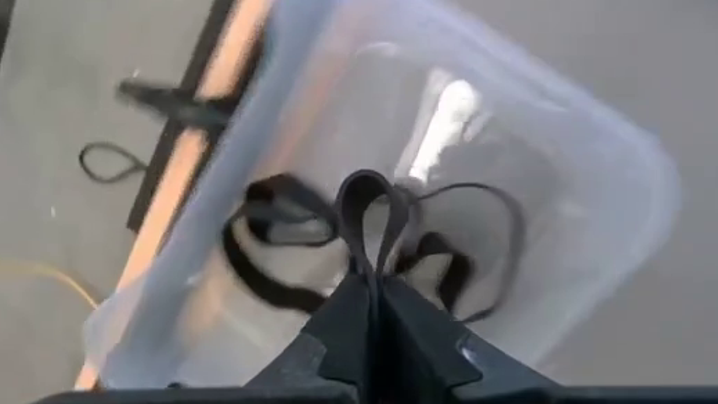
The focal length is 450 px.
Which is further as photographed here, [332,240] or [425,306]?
[332,240]

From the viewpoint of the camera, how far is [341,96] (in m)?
0.22

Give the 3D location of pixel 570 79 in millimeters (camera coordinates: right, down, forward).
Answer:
(90, -52, 198)

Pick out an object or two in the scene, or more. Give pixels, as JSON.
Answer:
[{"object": "black band", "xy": [367, 215]}]

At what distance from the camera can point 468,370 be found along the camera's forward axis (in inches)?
2.45

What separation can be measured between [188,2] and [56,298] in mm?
1069

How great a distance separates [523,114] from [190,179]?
0.565 feet

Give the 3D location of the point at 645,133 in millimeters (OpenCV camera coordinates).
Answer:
(119, -28, 194)

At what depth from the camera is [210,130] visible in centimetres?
22.1

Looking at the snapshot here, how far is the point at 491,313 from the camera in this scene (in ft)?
0.72

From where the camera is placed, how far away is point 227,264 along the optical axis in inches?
9.63

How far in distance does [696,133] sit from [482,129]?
0.272 feet

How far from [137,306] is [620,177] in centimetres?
24.1

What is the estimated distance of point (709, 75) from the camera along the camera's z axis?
186 millimetres

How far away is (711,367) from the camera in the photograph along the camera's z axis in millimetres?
198

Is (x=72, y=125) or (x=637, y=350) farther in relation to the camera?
(x=72, y=125)

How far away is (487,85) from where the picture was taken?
0.677 ft
